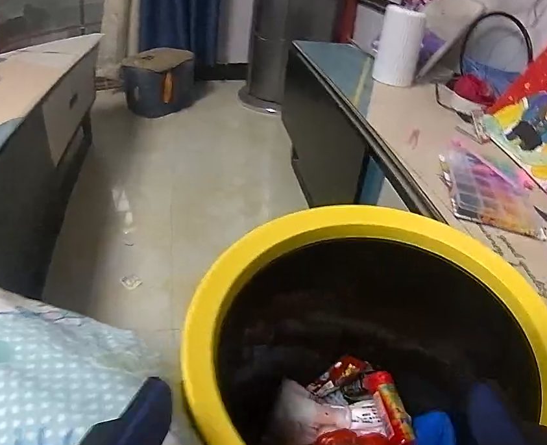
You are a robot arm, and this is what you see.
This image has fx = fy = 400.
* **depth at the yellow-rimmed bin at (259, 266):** 0.292 metres
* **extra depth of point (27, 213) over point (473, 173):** 0.263 metres
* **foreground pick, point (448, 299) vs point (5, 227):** point (448, 299)
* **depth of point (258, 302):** 0.304 metres
